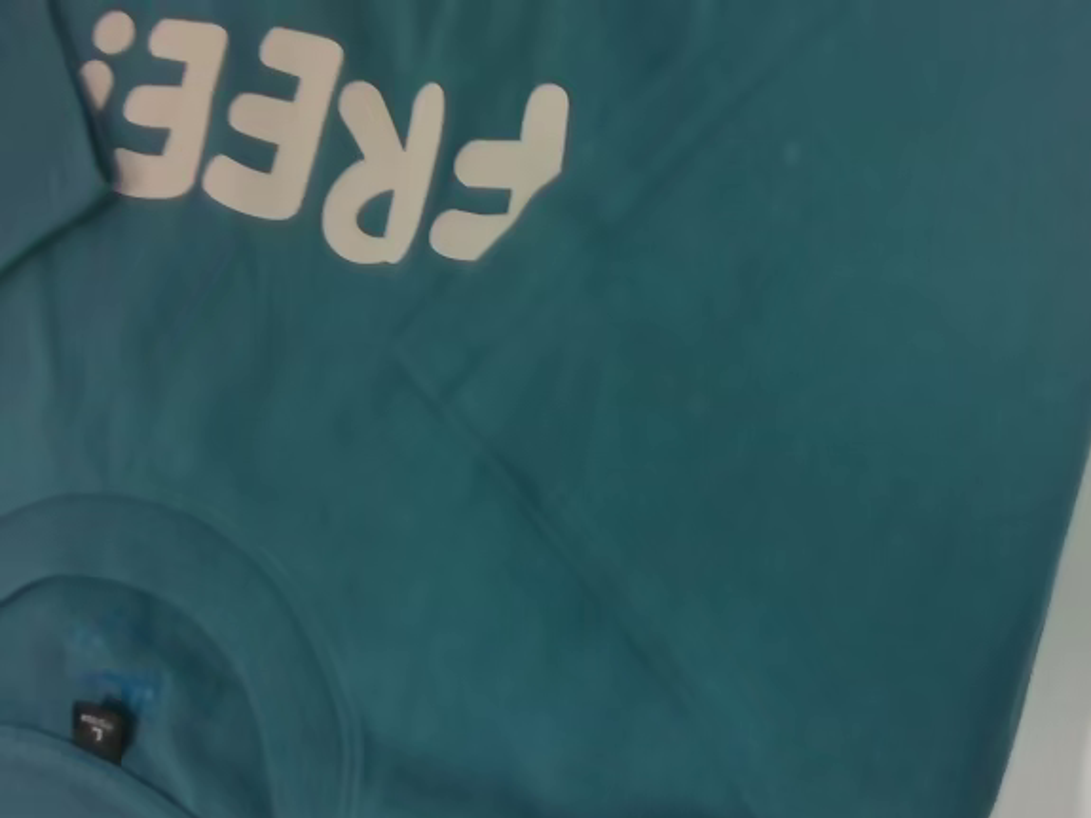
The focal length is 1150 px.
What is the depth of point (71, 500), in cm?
33.8
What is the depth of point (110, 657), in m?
0.326
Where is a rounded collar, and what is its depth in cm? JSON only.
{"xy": [247, 629], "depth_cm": 31.2}
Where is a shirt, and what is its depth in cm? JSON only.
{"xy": [758, 380], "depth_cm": 27.4}
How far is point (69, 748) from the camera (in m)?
0.326
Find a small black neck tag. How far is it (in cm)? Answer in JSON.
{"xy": [99, 729], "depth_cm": 32.3}
